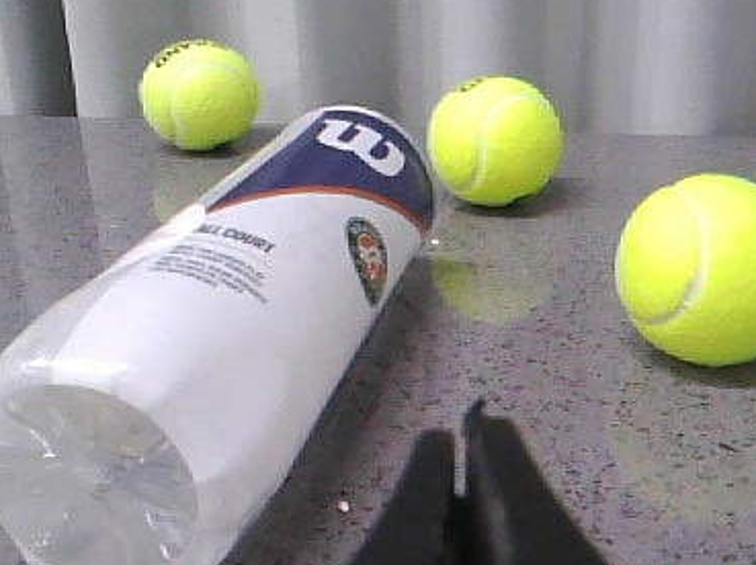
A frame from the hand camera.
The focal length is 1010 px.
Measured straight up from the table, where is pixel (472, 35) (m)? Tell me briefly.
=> It's 0.06 metres up.
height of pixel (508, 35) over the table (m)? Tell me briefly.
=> Its height is 0.06 metres.
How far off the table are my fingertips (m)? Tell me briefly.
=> I'd estimate 0.10 metres.
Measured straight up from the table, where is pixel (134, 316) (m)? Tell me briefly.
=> Its height is 0.07 metres.
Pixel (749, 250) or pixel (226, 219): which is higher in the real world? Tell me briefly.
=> Pixel (226, 219) is higher.
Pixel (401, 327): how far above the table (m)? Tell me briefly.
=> Its height is 0.00 metres.
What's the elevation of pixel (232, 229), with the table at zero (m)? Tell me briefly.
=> It's 0.07 metres up.
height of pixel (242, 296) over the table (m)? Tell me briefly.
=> Its height is 0.06 metres.
